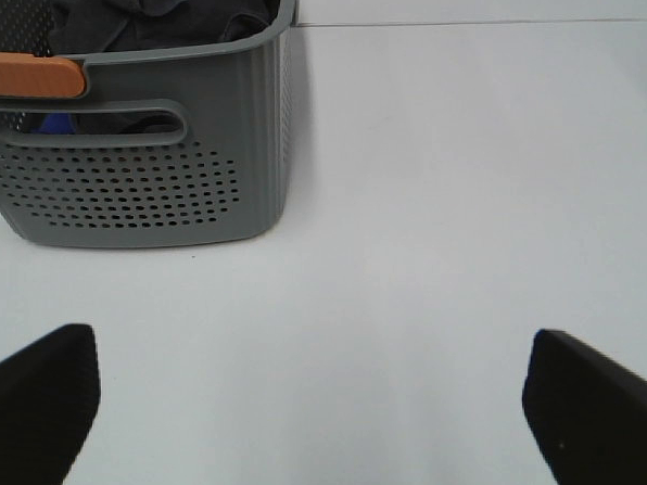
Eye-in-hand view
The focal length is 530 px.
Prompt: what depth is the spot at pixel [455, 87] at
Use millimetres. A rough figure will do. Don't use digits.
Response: five hundred ninety-one millimetres

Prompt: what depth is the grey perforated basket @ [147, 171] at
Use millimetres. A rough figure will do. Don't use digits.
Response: three hundred seventy-seven millimetres

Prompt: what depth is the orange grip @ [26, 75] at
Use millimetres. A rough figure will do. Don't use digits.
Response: three hundred one millimetres

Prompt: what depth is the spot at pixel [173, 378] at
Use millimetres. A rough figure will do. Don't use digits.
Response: three hundred eighty-six millimetres

